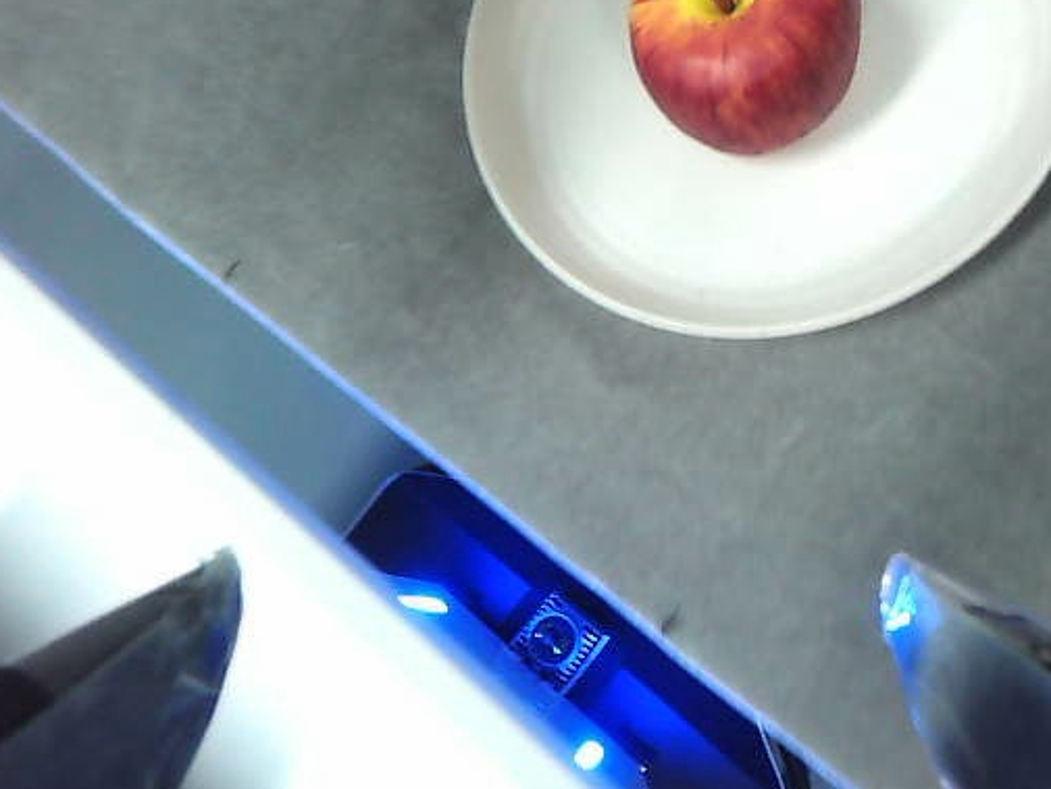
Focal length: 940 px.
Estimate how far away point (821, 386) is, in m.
0.311
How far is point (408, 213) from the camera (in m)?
0.358
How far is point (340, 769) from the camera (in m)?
0.330
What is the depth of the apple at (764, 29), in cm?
27.3
